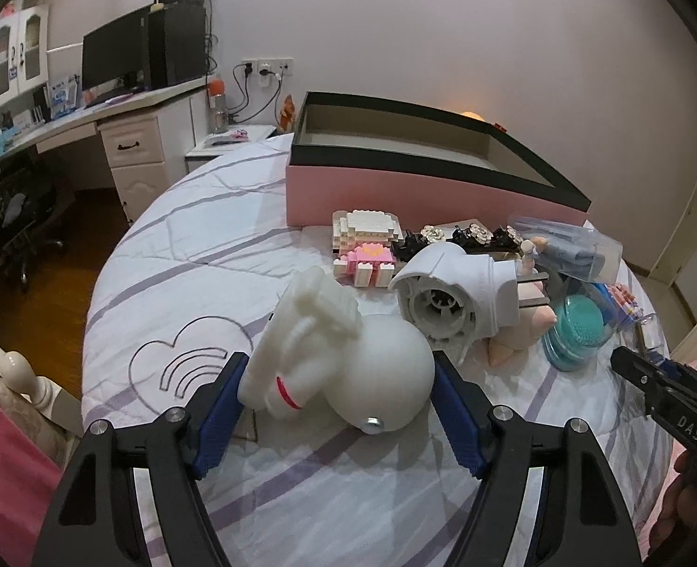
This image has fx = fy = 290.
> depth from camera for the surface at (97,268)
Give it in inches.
roughly 39.8in
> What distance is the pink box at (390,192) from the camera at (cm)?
roughly 18.5cm
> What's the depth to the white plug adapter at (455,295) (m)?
roughly 0.112m
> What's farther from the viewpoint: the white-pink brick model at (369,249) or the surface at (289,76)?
the surface at (289,76)
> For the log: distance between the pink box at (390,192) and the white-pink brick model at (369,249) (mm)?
roughly 52mm
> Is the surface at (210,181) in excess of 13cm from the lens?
yes
